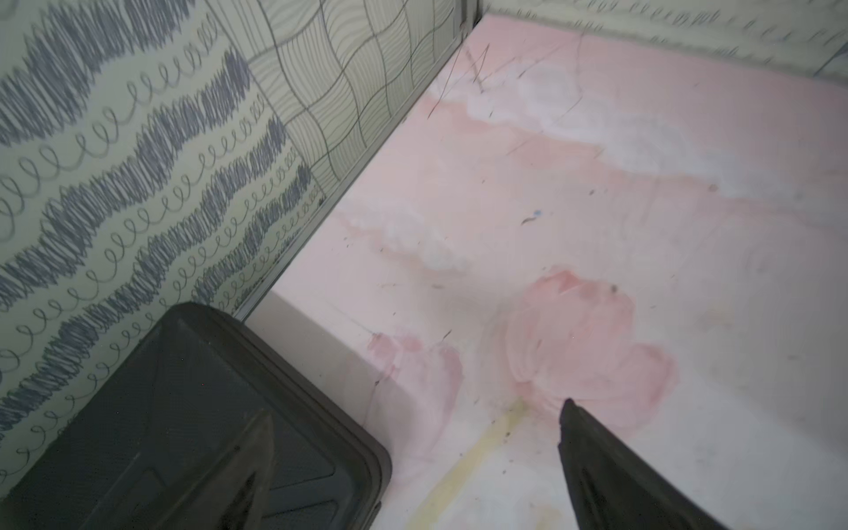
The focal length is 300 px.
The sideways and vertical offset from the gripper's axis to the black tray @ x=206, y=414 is 12.2 cm to the left and 6.4 cm down.
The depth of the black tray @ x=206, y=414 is 17.1 cm.
